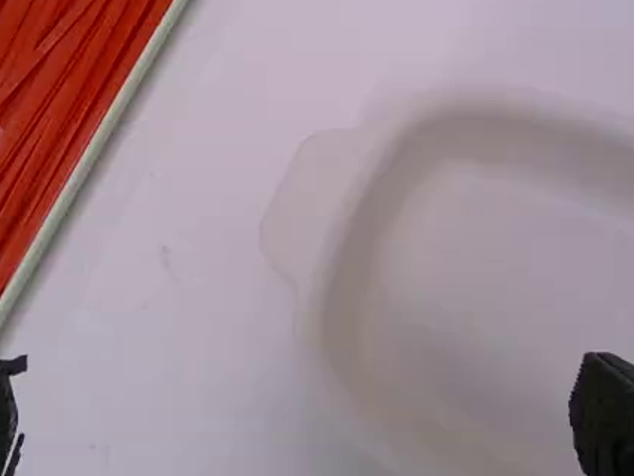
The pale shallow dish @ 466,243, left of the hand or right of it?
right
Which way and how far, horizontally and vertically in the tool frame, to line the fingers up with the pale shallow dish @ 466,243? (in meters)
right: 0.07, down: 0.06
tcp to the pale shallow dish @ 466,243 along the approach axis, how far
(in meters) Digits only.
0.14
